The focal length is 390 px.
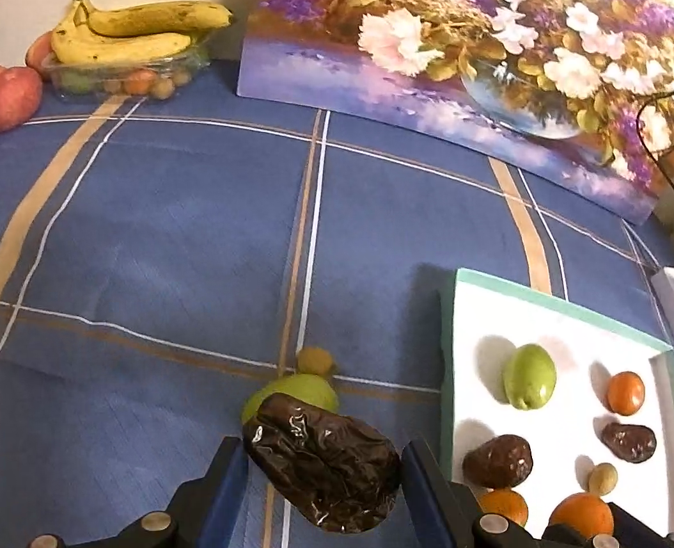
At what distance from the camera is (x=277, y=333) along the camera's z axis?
0.785 ft

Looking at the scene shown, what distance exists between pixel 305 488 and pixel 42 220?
0.937 ft

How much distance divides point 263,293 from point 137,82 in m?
0.294

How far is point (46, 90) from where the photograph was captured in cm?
33.6

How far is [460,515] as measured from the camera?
0.231 feet

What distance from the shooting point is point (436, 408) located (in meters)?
0.235

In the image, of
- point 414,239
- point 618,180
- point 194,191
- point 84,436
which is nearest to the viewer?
point 84,436

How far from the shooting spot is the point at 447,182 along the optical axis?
37.1 centimetres

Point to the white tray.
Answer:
(455, 365)

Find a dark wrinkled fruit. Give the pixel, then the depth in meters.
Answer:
(323, 478), 0.103 meters

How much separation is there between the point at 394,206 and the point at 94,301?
0.795 ft

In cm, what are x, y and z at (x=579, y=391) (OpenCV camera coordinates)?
(20.3, 8.8, 27.0)

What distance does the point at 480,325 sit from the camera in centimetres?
27.9

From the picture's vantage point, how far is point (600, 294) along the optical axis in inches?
13.55

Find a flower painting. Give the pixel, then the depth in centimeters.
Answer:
(492, 40), 34.1 centimeters

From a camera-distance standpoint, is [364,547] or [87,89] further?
[87,89]

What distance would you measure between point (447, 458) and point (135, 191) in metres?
0.292

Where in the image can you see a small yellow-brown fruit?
(315, 360)

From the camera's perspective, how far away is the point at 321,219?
11.78 inches

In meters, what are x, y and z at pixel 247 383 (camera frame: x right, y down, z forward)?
(-0.052, 0.062, 0.216)

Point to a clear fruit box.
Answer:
(111, 82)

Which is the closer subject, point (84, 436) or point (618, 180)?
point (84, 436)
